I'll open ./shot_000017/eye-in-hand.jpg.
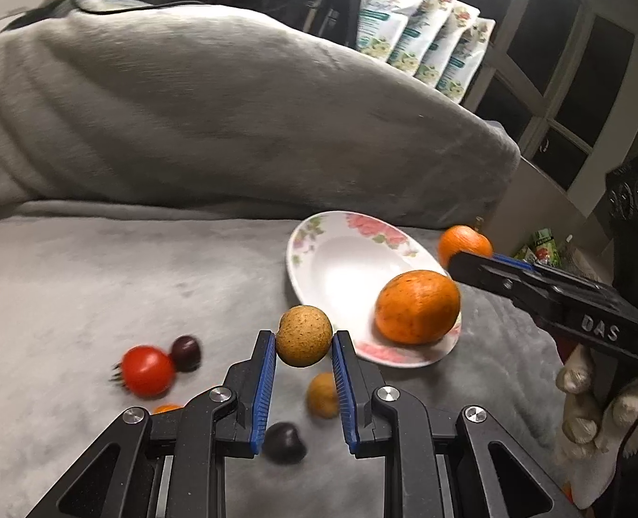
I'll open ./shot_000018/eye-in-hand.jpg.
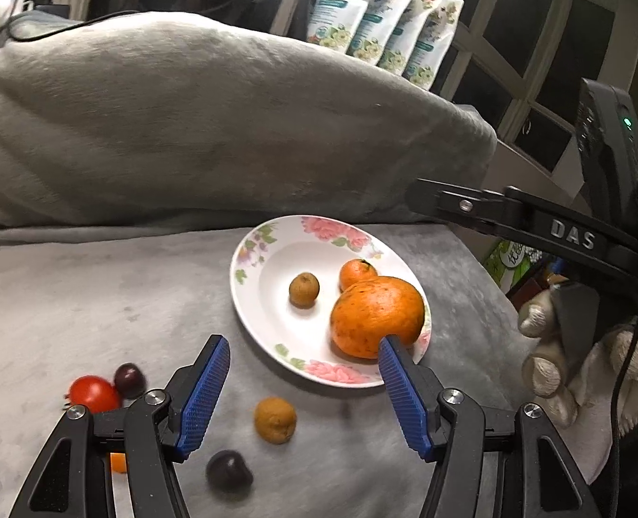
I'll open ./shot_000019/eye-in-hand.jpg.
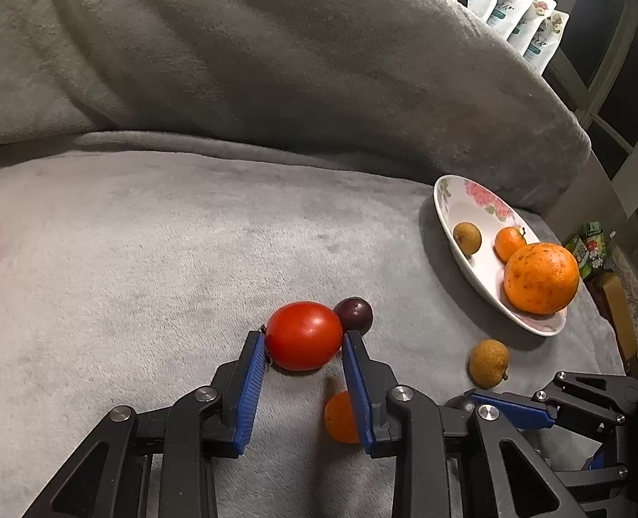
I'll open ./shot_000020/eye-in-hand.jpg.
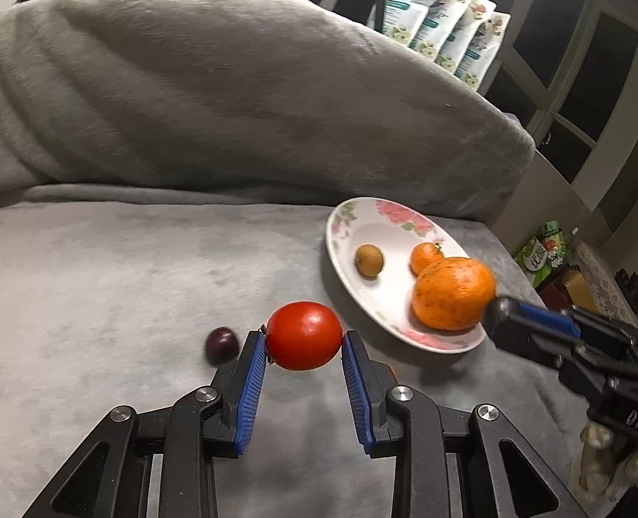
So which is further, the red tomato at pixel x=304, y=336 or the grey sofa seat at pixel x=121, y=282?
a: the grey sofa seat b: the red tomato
a
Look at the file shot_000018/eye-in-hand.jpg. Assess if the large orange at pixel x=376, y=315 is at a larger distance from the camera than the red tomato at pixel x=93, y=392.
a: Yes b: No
a
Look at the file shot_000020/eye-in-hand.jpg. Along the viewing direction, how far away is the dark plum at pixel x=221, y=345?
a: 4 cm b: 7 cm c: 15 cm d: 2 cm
c
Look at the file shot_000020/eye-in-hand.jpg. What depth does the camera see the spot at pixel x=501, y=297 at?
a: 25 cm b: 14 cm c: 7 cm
b
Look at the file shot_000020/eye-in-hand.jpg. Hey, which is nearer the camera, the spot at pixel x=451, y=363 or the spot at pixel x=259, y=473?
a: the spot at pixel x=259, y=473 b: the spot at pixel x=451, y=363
a
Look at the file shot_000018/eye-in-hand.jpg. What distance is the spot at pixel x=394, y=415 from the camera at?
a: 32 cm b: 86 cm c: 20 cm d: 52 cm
c
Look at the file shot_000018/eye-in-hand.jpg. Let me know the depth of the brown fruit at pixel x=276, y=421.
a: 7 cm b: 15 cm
b
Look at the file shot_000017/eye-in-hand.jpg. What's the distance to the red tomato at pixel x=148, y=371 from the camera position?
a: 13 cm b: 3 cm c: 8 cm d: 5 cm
a
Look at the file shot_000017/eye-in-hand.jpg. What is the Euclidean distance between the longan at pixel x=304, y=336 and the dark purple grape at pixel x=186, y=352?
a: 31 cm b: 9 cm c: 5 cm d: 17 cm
b
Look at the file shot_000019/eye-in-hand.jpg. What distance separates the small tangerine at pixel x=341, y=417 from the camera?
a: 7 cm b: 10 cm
b
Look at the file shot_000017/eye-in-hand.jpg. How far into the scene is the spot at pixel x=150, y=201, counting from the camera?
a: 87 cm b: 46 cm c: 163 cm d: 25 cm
d
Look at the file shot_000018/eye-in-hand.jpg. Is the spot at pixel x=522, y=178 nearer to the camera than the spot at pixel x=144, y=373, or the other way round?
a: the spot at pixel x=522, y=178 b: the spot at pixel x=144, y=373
b
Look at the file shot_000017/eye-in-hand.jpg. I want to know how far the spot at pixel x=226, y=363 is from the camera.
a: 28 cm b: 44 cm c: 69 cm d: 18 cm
d
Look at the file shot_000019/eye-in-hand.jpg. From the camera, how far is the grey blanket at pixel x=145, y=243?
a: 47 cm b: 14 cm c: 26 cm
b
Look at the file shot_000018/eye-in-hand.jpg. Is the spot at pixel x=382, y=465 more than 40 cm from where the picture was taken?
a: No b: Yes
a
